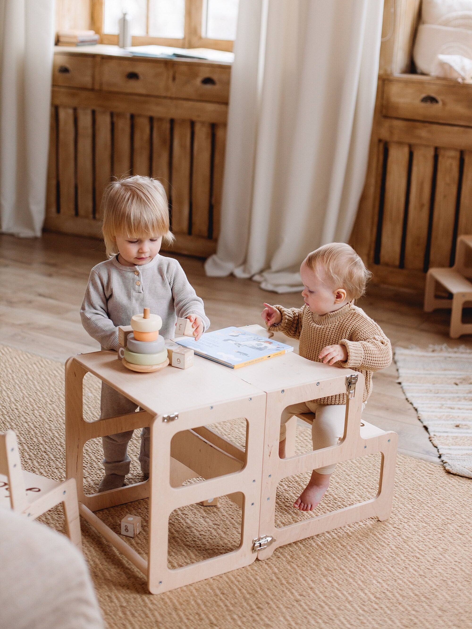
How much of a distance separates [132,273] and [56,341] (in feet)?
3.42

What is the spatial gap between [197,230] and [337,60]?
3.59 feet

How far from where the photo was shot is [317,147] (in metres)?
2.96

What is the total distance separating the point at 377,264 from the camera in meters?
3.18

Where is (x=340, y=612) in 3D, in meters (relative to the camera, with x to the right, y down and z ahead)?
(0.19, 0.53, 1.27)

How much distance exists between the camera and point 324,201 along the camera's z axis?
305 centimetres

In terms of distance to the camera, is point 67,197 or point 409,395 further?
point 67,197

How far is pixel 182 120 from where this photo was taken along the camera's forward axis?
342 centimetres

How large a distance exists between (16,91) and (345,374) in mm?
2895

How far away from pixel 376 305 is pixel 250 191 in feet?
2.53

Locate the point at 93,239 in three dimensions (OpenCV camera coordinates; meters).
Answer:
(-0.77, -0.40, 3.83)

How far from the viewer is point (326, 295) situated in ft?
4.89

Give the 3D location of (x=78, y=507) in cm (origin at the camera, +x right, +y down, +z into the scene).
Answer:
(-30, 37, 137)

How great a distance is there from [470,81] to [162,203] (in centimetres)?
173

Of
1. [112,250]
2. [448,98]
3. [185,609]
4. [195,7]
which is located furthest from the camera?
[195,7]

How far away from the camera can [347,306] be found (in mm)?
1527

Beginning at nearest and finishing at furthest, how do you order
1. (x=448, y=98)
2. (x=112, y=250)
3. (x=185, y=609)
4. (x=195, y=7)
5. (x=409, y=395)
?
(x=185, y=609) < (x=112, y=250) < (x=409, y=395) < (x=448, y=98) < (x=195, y=7)

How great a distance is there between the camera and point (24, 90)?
3646 mm

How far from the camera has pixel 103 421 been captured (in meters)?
1.47

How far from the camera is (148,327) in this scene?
130 cm

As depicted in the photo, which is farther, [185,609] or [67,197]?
[67,197]

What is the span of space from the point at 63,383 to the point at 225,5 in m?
2.25

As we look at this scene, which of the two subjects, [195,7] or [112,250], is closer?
[112,250]
